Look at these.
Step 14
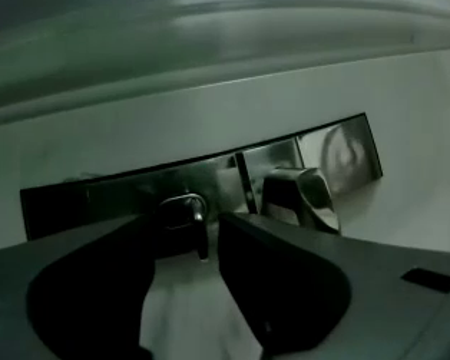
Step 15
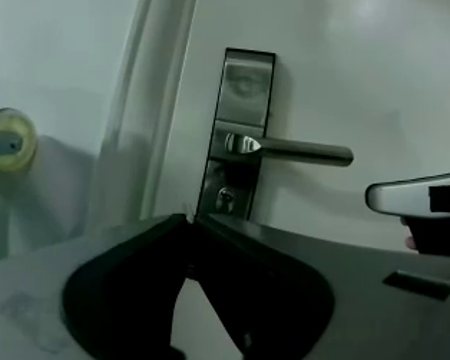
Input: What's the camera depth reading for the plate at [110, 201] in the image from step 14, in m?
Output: 0.144
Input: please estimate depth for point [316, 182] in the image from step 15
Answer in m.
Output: 0.286
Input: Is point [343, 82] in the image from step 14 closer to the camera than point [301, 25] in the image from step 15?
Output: Yep.
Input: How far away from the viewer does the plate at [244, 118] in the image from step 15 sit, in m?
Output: 0.264
